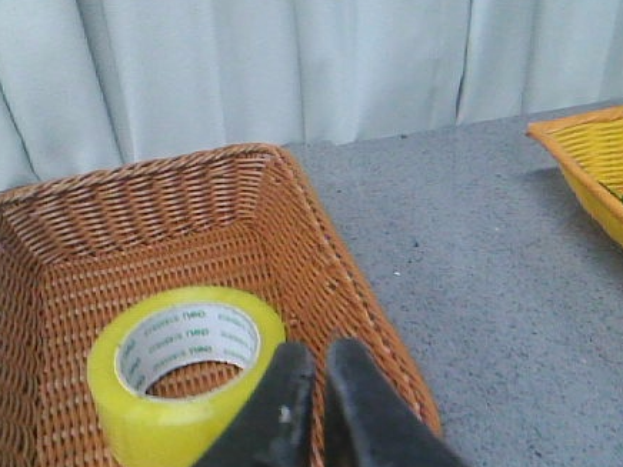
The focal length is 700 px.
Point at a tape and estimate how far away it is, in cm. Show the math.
Location: (180, 326)
Endpoints: (109, 445), (238, 290)
Apparent span = √((238 − 109)² + (445 − 290)²) = 202 px
Actual span ≈ 11.2 cm
Depth = focal length × actual span / apparent span = 700 × 11.2 / 202 = 38.8 cm
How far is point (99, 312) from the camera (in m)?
0.50
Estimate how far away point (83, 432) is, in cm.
41.5
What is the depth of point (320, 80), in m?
0.69
